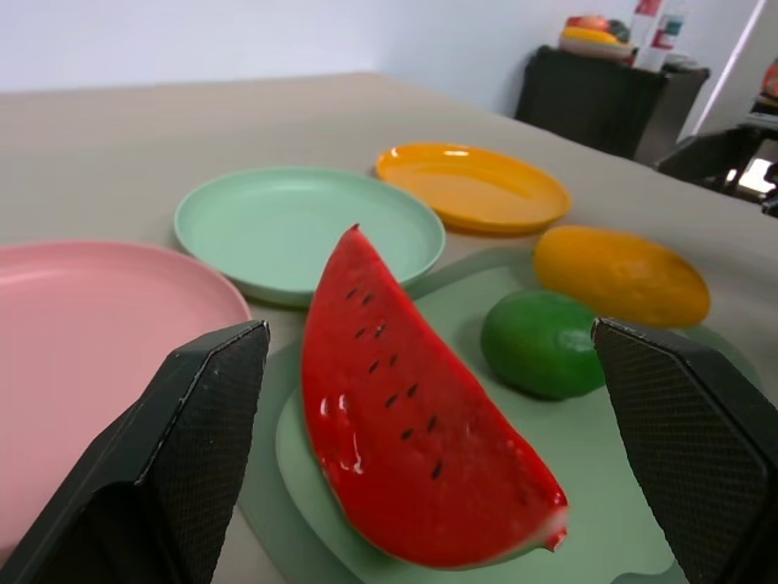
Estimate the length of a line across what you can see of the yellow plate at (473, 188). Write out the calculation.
Physical span ≈ 19.1 cm
Opposite edges: (376, 169), (568, 208)
Span in pixels = √((568 - 376)² + (208 - 169)²) = 196 px
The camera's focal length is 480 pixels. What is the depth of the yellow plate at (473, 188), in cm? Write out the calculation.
Distance = focal length × physical span / span in pixels = 480 × 19.1 / 196 = 46.8 cm
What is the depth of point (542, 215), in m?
0.464
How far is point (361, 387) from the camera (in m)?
0.177
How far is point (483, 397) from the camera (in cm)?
14.1
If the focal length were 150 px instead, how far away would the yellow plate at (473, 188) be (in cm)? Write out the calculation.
Distance = focal length × physical span / span in pixels = 150 × 19.1 / 196 = 14.6 cm
